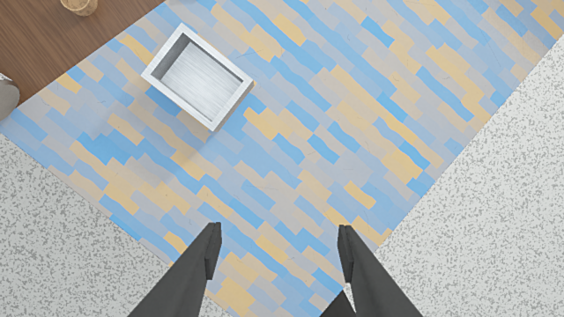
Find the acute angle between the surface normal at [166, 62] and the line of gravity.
89 degrees.
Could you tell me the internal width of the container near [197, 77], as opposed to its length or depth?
6 cm.
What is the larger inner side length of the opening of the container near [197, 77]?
9 cm.
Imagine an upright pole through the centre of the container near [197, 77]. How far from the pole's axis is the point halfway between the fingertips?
14 cm.
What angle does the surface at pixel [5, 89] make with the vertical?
0 degrees.
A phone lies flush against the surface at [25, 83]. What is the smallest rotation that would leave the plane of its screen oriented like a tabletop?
0 degrees.
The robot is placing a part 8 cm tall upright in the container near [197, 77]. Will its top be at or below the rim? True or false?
False.
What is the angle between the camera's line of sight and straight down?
5 degrees.
